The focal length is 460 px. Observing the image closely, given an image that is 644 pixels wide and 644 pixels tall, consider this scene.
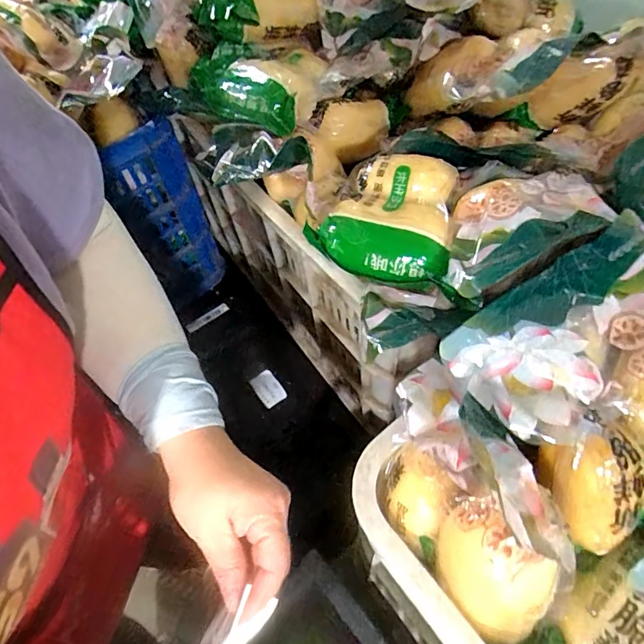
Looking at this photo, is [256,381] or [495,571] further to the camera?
[256,381]

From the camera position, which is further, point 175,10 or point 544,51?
point 175,10

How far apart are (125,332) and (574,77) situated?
0.504m

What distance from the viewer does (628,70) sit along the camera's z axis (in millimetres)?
447

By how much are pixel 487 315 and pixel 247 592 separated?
238 mm

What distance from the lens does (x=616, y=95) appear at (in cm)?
46.7

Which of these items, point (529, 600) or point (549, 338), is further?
point (549, 338)

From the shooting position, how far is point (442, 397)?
337 millimetres

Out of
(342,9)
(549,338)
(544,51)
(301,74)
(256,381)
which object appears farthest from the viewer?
(256,381)

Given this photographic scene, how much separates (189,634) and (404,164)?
110.5 centimetres

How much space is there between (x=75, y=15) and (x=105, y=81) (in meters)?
0.263

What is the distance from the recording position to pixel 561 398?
0.969ft

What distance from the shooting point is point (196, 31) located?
0.568 metres

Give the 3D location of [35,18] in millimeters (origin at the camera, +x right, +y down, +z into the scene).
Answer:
(-352, -373, 561)

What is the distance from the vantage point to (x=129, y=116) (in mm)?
607

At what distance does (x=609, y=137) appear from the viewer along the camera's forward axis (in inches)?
19.47

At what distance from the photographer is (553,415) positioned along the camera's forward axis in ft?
0.945

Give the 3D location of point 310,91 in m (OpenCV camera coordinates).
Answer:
(-0.012, -0.245, 0.487)

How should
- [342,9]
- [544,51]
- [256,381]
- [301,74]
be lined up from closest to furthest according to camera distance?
[544,51], [301,74], [342,9], [256,381]

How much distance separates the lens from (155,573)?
3.538 ft

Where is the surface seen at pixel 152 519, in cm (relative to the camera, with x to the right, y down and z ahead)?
(-25.1, 29.3, 67.7)

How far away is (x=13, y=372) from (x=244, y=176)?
0.977 feet
